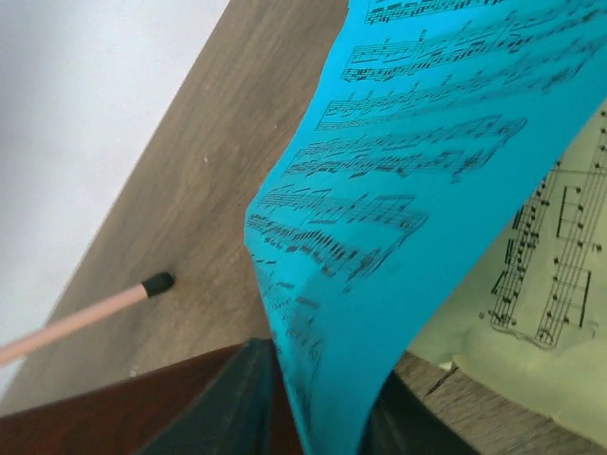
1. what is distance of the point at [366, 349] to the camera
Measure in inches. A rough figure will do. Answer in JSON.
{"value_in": 3}
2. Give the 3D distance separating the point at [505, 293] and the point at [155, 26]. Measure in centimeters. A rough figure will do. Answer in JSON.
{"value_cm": 45}
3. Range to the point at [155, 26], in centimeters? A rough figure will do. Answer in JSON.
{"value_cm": 42}
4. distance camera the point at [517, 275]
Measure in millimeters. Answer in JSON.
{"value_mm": 146}
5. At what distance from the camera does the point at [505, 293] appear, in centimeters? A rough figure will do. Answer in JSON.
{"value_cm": 15}
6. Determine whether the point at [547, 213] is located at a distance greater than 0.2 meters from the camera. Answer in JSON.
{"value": false}
